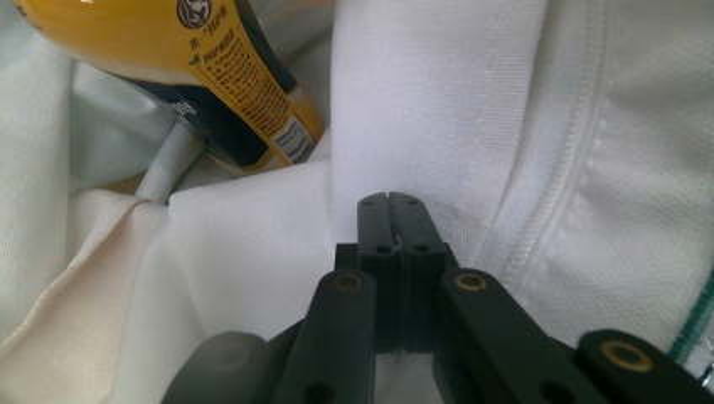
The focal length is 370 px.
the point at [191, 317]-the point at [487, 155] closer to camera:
the point at [487, 155]
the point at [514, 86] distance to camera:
10.8 cm
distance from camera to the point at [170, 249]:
14.0 cm
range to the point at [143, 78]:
11.2 cm
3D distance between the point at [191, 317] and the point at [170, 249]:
2.7 cm
